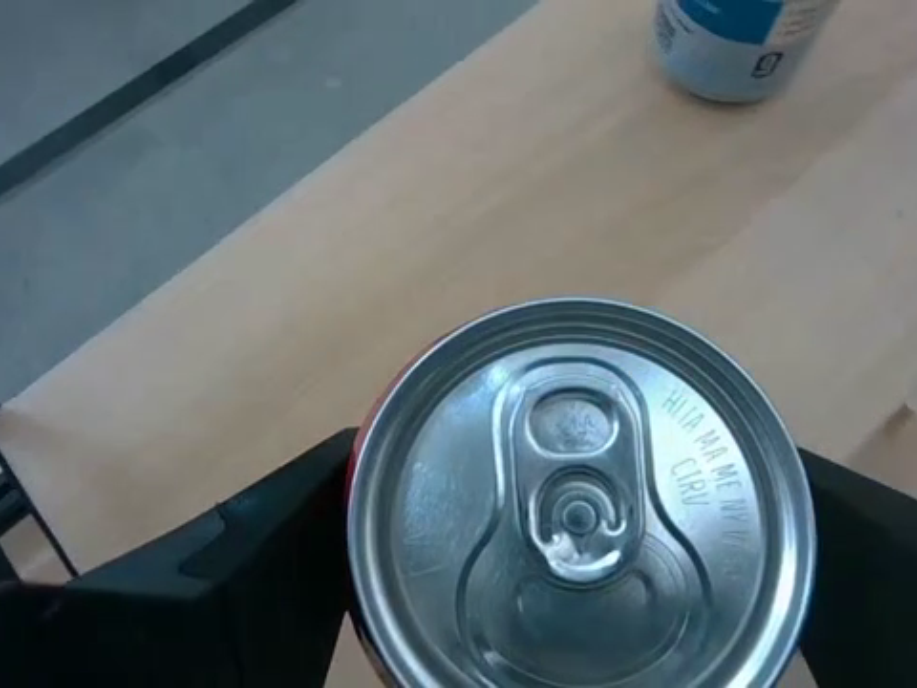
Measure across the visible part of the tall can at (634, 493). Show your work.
Real size: about 5.4 cm
Edges: (350, 493), (807, 493)
Size in pixels = 807 - 350 = 457 px
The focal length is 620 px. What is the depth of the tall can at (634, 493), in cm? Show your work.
Distance = focal length * real size / size in pixels = 620 * 5.4 / 457 = 7.3 cm
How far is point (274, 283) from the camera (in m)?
0.214
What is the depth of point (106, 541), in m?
0.193
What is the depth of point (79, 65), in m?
1.440
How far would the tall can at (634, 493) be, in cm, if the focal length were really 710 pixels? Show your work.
Distance = focal length * real size / size in pixels = 710 * 5.4 / 457 = 8.4 cm
